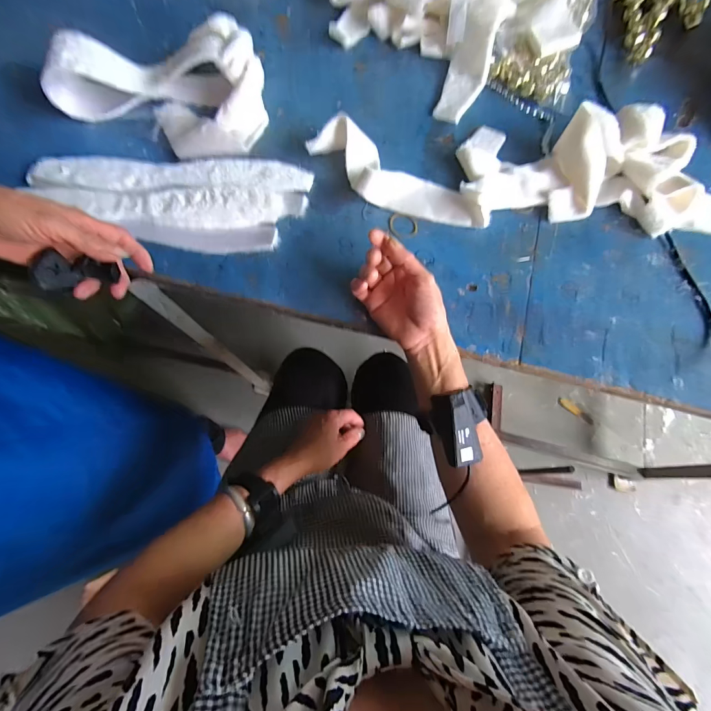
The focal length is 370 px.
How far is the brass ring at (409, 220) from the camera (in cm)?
46.2
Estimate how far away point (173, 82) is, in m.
0.465
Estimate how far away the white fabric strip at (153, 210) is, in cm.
47.1
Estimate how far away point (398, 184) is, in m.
0.442
